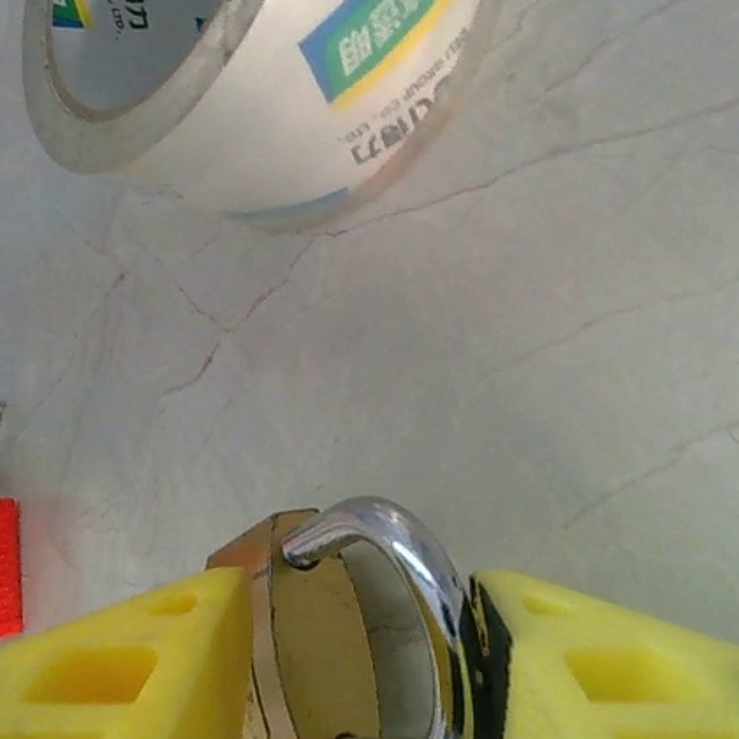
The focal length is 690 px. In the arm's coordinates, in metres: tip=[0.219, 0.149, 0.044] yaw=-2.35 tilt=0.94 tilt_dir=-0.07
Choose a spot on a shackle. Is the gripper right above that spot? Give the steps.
Shackle: pixel (400, 535)
Going straight down, the gripper lands at: (492, 578)
Offset right in the image ~ 0.008 m, ignoring height (the point only appears left of the landing spot because of the viewpoint)
Offset up in the image ~ 0.009 m
Image right, in the arm's axes = (cos(yaw), sin(yaw)) = (cos(-2.35), sin(-2.35)) = (-0.703, -0.711)
Image up, in the arm's axes = (-sin(yaw), cos(yaw)) = (0.711, -0.703)
Move = offset right * image right + offset up * image up = 0.008 * (-0.703, -0.711) + 0.009 * (0.711, -0.703) = (0.001, -0.012) m
Target = tip + move = (0.219, 0.149) + (0.001, -0.012) = (0.220, 0.137) m
Distance to move = sqrt(0.001**2 + (-0.012)**2) = 0.012 m
Lined up (within 0.02 m)? 0.012 < 0.02, so yes
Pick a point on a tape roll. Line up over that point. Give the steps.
Tape roll: pixel (322, 115)
Going straight down, the gripper lands at: (492, 578)
Offset right in the image ~ -0.013 m
Offset up in the image ~ 0.080 m
Image right, in the arm's axes = (cos(yaw), sin(yaw)) = (cos(-2.35), sin(-2.35)) = (-0.703, -0.711)
Image up, in the arm's axes = (-sin(yaw), cos(yaw)) = (0.711, -0.703)
Move = offset right * image right + offset up * image up = -0.013 * (-0.703, -0.711) + 0.080 * (0.711, -0.703) = (0.066, -0.047) m
Target = tip + move = (0.219, 0.149) + (0.066, -0.047) = (0.285, 0.102) m
Distance to move = sqrt(0.066**2 + (-0.047)**2) = 0.081 m
Lined up already (within 0.02 m)? 0.081 >= 0.02, so no
